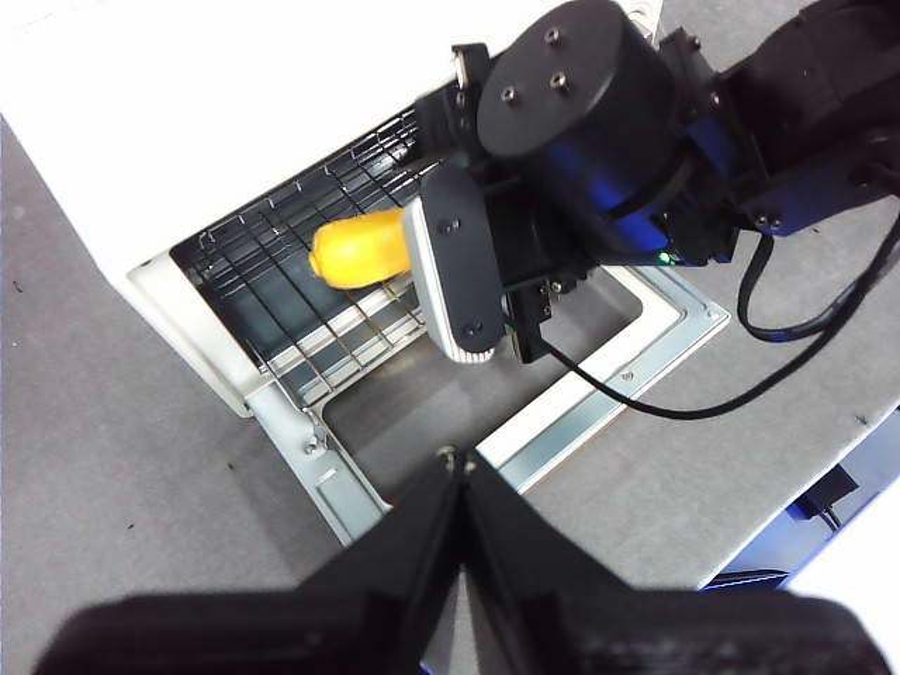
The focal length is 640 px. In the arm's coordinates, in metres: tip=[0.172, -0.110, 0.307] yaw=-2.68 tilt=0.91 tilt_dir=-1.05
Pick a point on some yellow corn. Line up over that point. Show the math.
Yellow corn: pixel (355, 252)
Going straight down, the gripper lands at: (501, 652)
Gap right in the picture: about -0.070 m
Gap up in the picture: about 0.182 m
Picture right, in the arm's axes = (cos(yaw), sin(yaw)) = (cos(-2.68), sin(-2.68)) = (-0.895, -0.445)
Picture up, in the arm's axes = (-sin(yaw), cos(yaw)) = (0.445, -0.895)
Move = gap right * picture right + gap up * picture up = -0.070 * (-0.895, -0.445) + 0.182 * (0.445, -0.895) = (0.144, -0.132) m
Goal = tip + move = (0.172, -0.110) + (0.144, -0.132) = (0.316, -0.242) m
Distance to move = sqrt(0.144^2 + (-0.132)^2) = 0.195 m
Already lined up (within 0.02 m)? 0.195 >= 0.02, so no
